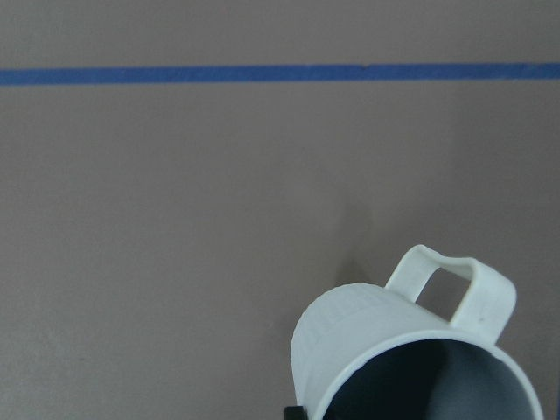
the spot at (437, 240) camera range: 25 cm.
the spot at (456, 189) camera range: 25 cm.
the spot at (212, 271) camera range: 25 cm.
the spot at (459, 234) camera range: 25 cm.
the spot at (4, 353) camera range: 26 cm.
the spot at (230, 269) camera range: 25 cm.
